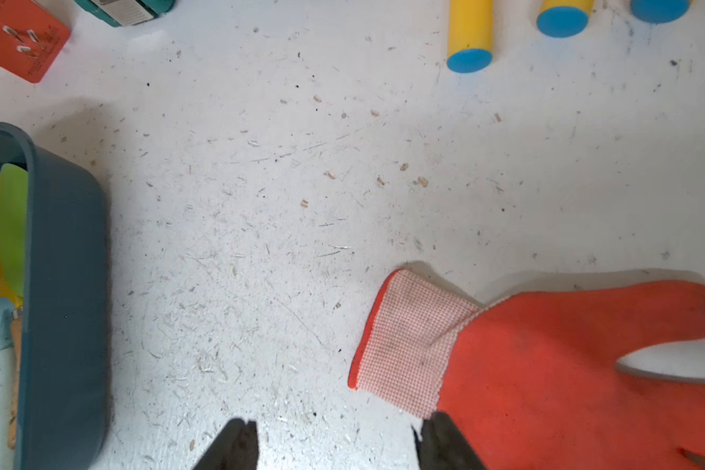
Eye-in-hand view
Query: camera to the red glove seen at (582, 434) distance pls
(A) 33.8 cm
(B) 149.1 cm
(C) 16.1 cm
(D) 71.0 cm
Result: C
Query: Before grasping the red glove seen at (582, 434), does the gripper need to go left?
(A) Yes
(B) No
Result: B
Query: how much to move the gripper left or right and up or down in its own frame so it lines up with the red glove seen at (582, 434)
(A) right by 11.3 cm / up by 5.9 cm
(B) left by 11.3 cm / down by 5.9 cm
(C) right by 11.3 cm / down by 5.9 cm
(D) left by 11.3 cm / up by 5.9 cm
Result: C
